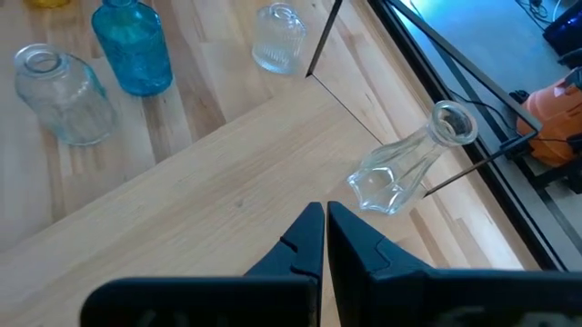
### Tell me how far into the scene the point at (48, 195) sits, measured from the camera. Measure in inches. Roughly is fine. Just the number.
11

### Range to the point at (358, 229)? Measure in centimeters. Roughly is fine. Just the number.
8

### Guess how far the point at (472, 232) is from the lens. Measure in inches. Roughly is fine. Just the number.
15

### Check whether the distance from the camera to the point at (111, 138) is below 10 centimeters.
No

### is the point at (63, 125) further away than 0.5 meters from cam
No

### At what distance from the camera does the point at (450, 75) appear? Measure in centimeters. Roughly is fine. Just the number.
186

